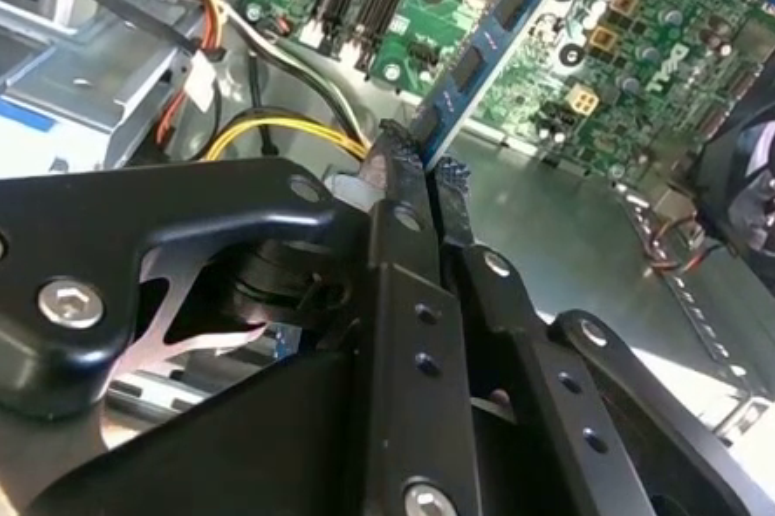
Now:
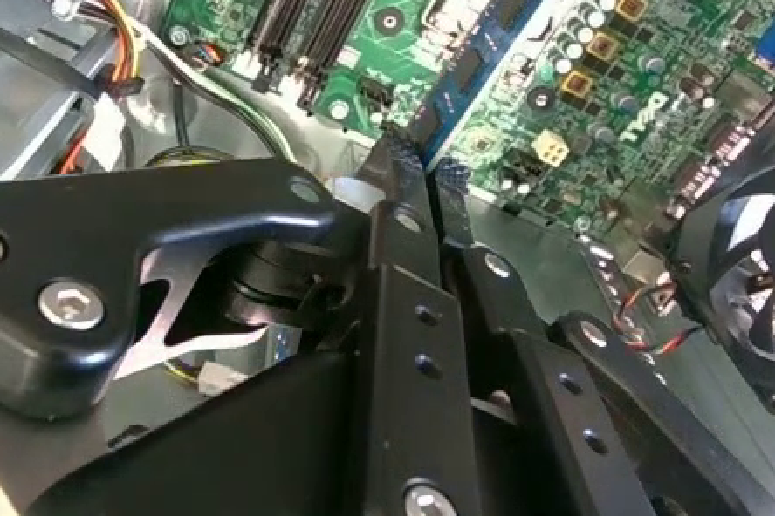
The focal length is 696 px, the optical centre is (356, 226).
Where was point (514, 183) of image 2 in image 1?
[550, 133]
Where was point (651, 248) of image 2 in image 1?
[679, 186]
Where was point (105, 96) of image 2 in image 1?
[200, 54]
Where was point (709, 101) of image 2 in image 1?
[726, 49]
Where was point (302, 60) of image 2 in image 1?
[359, 27]
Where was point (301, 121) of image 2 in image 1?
[358, 85]
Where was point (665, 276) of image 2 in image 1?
[695, 213]
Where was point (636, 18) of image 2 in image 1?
out of view
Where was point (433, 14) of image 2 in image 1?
out of view
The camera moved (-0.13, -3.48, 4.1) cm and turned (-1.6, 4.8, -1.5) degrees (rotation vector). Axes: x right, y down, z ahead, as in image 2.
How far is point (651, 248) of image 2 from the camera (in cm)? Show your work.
In image 1: (679, 186)
Lens distortion: small
Corrected for the turn = (679, 186) rotated by (1.6, -4.8, 1.5) degrees = (612, 176)
Shift in y = 176 - 248 = -72 px
Pixels from centre = 176 - 226 = -50 px
Depth = (focal length · move down - pixels from centre · move ahead) / shift = (696 · (-3.48) - (-50) · 4.1) / (-72) = (-2422.08 - (-205)) / (-72) = -2217.08 / (-72) = 30.8 cm
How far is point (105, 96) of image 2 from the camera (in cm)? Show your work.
In image 1: (200, 54)
Lens distortion: small
Corrected for the turn = (200, 54) rotated by (1.6, -4.8, 1.5) degrees = (141, 24)
Shift in y = 24 - 96 = -72 px
Pixels from centre = 24 - 226 = -202 px
Depth = (focal length · move down - pixels from centre · move ahead) / shift = (696 · (-3.48) - (-202) · 4.1) / (-72) = (-2422.08 - (-828.2)) / (-72) = -1593.88 / (-72) = 22.1 cm
